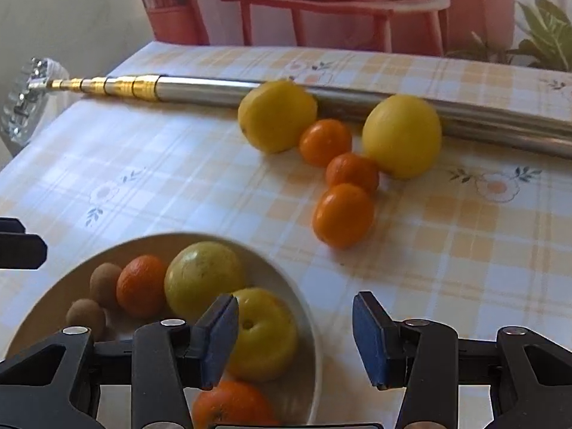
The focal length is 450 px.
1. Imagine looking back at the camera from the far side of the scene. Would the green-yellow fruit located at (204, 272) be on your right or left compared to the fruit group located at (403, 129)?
right
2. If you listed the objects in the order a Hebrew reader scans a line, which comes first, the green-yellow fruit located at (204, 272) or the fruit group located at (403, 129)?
the fruit group
